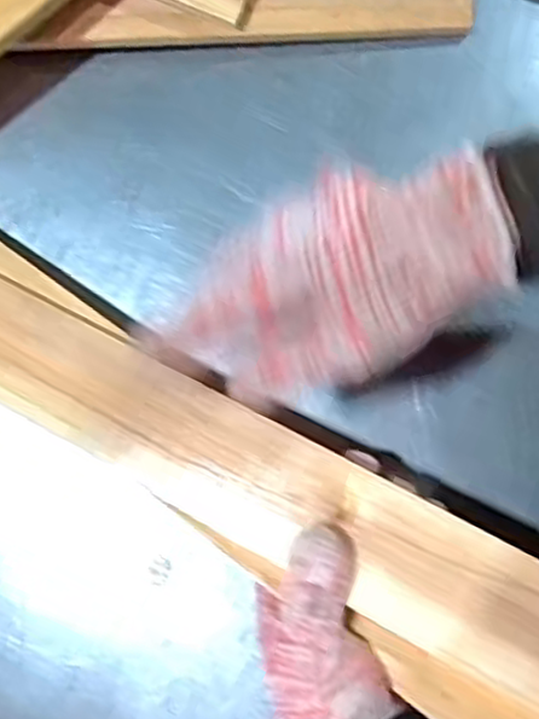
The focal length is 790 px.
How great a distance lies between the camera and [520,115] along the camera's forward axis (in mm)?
518

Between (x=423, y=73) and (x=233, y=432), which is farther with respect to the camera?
(x=423, y=73)

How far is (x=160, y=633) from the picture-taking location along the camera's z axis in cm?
48.6

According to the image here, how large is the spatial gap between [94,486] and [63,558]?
0.141 ft

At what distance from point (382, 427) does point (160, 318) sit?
153mm

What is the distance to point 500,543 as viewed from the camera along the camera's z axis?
38.7 cm

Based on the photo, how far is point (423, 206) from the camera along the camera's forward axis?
0.32 metres

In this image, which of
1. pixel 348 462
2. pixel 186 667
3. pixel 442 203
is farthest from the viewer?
pixel 186 667

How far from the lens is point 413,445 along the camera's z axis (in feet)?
1.60

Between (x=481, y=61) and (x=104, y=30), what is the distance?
0.844ft

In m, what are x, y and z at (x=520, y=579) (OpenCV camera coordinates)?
(0.117, 0.100, 0.382)

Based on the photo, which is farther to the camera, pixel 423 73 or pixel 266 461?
pixel 423 73

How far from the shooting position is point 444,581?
386mm

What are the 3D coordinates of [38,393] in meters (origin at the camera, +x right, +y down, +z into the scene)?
(-0.122, 0.015, 0.436)

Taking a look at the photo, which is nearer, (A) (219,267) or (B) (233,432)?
(B) (233,432)

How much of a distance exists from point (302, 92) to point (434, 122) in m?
0.09

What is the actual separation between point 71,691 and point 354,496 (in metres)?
0.21

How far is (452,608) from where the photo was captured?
1.255ft

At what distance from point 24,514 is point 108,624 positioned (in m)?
0.08

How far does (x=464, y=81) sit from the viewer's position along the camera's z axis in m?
0.52

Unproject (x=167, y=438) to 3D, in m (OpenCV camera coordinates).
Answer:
(-0.051, 0.038, 0.420)

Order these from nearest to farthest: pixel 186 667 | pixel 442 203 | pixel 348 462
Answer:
1. pixel 442 203
2. pixel 348 462
3. pixel 186 667

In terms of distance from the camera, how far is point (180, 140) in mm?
515
